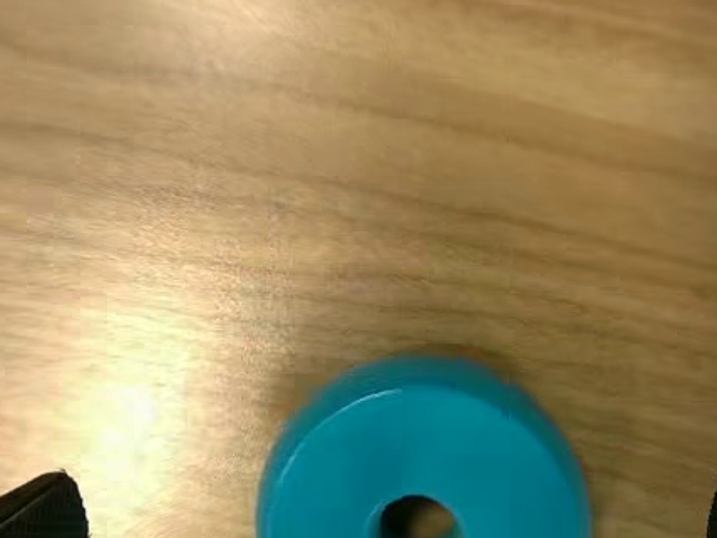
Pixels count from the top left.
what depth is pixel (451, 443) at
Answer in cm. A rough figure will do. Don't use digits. eleven centimetres
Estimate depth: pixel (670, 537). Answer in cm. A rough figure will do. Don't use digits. thirteen centimetres
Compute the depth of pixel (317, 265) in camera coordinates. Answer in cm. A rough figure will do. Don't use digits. fourteen centimetres
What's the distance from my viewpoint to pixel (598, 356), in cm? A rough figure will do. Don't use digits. thirteen centimetres
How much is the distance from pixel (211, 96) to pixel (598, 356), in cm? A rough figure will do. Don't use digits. ten centimetres
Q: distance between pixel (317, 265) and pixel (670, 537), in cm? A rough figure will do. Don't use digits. nine centimetres
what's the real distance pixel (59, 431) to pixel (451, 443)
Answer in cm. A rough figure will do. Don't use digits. nine centimetres
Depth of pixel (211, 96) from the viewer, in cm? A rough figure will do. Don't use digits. fourteen centimetres
